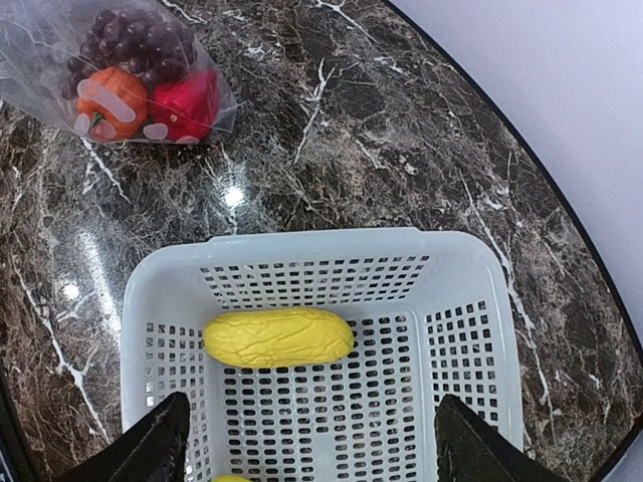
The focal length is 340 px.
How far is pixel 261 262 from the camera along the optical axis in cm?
22.5

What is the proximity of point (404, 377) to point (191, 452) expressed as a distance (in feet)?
0.647

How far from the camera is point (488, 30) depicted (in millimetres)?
362

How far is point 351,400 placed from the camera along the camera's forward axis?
0.282 m

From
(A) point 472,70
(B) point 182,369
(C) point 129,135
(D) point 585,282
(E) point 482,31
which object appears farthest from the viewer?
(A) point 472,70

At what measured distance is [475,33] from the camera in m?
0.383

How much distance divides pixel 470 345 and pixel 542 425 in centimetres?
17.9

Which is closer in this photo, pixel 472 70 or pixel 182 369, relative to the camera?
pixel 182 369

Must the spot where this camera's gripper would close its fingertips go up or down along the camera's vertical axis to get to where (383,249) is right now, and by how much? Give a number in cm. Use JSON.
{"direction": "up", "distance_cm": 4.7}

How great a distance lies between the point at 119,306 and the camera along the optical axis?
304mm

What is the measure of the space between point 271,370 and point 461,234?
0.637 ft

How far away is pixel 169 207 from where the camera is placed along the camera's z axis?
33.9 centimetres

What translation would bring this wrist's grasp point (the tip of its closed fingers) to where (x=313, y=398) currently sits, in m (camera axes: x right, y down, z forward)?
(0.001, 0.086, 0.188)

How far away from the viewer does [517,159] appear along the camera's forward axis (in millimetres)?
376

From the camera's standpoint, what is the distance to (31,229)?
0.325 metres

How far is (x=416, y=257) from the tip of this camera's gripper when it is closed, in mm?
163

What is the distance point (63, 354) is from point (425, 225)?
40.7cm

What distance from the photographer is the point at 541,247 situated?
1.115 ft

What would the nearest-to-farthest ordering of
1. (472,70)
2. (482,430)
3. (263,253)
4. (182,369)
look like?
(482,430)
(263,253)
(182,369)
(472,70)

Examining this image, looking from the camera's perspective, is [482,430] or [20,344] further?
[20,344]

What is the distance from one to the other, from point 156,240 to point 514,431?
357 mm

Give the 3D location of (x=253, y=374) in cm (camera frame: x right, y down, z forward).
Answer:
(-5.2, 11.7, 28.6)

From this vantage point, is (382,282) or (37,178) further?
(37,178)

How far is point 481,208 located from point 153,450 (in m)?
0.374

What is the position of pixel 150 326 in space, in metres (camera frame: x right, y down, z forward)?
(-0.113, 0.060, 0.218)

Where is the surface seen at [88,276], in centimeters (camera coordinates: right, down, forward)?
(-23.8, 3.7, 31.2)

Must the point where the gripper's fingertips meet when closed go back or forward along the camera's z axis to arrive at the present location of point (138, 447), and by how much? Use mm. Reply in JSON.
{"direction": "back", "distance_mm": 32}
